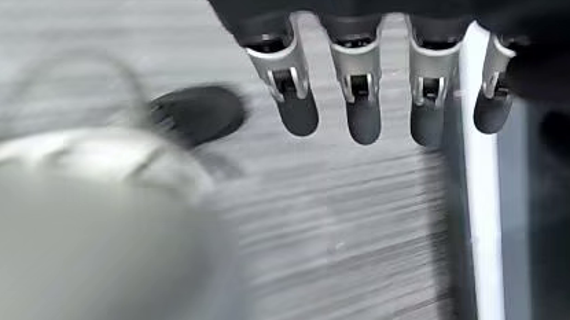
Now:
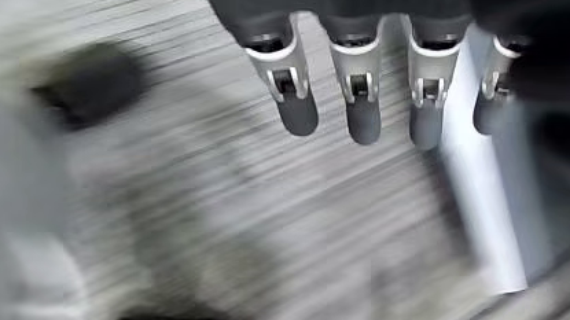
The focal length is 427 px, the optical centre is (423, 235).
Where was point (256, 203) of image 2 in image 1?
[290, 265]
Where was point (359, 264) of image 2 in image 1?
out of view
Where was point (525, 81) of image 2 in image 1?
on the gripper
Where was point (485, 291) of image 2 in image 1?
out of view
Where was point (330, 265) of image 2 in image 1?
out of view
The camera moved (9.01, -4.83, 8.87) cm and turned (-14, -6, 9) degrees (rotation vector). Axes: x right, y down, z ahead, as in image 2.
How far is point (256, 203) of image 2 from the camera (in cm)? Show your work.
Match in image 1: (290, 265)
Lens distortion: small
Without the rotation = (290, 265) rotated by (14, 6, -9) degrees = (335, 178)
Parallax in x = 335 - 256 = 79 px
Pixels from centre = 335 - 423 = -88 px
Depth = (focal length * move right - pixels from centre * move ahead) / parallax = (427 * 9.01 - (-88) * 8.87) / 79 = (3847.27 - (-780.56)) / 79 = 4627.83 / 79 = 58.6 cm
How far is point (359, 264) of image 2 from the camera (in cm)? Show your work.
Match in image 1: out of view, so can't triangulate
Estimated depth: about 70.2 cm
